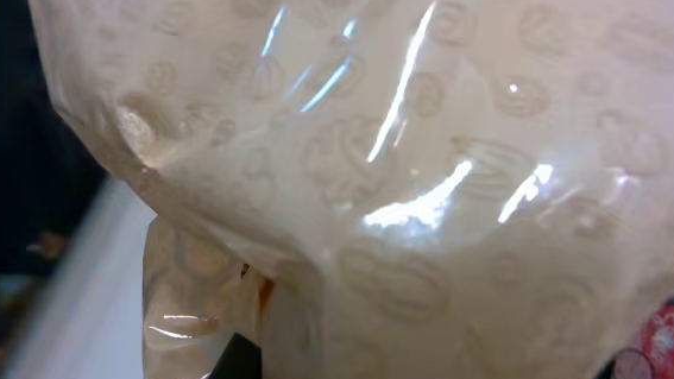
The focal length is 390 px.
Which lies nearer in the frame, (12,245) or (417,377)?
(417,377)

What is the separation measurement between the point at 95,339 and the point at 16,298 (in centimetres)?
7.0

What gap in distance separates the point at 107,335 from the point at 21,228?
0.110 m

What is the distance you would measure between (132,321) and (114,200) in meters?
0.105

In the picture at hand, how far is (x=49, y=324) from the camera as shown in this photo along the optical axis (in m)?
0.308

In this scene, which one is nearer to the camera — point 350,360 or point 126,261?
point 350,360

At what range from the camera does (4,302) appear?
29.7 cm

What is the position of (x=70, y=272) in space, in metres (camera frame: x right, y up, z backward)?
(-0.224, -0.070, -0.318)

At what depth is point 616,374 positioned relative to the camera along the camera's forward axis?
24.7cm

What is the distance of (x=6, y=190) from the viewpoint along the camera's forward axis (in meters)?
0.296

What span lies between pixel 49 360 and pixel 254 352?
0.334m

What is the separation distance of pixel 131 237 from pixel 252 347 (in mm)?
304

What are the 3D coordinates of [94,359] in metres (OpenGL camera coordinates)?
(-0.197, -0.138, -0.306)

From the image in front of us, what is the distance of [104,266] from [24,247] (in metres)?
0.061

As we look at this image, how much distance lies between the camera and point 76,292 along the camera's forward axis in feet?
1.028

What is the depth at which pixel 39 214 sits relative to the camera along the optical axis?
0.309 m

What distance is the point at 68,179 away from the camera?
320 millimetres

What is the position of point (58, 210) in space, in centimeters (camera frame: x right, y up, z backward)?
(-23.2, -1.8, -31.6)

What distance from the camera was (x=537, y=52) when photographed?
2.50 inches

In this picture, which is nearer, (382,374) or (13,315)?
(382,374)

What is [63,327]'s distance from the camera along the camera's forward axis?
0.306 m
